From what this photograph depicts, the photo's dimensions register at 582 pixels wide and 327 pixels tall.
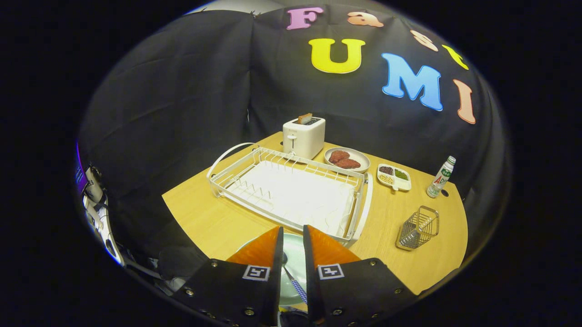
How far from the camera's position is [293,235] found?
28.9 cm

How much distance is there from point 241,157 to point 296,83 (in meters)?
0.58

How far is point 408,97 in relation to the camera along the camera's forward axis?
0.50 m

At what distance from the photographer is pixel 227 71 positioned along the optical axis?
2.191 ft

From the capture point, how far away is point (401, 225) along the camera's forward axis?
0.31m

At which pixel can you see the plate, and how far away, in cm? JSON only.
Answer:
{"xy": [293, 268], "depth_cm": 22.5}

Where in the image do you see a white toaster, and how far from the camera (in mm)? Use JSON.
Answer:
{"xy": [303, 136], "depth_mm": 527}

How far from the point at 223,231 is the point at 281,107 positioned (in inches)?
32.87

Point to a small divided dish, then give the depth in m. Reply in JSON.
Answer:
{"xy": [394, 176], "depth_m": 0.515}

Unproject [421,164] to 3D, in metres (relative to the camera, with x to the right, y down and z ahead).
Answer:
(0.703, -0.031, 0.613)

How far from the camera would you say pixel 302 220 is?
35.3cm

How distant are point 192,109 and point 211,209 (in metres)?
0.67

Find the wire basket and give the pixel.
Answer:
(418, 228)

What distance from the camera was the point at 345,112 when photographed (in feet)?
2.32

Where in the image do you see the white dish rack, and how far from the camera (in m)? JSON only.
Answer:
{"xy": [291, 193], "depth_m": 0.445}

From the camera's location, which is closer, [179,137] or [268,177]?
[268,177]

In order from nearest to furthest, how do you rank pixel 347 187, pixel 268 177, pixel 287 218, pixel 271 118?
pixel 287 218
pixel 347 187
pixel 268 177
pixel 271 118

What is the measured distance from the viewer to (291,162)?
60.5 centimetres

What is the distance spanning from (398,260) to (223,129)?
1.10 m

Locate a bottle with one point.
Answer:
(440, 177)

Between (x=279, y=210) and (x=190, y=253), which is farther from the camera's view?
(x=190, y=253)

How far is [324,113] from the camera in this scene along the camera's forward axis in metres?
0.76

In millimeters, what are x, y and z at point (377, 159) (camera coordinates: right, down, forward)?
(431, -60, 698)
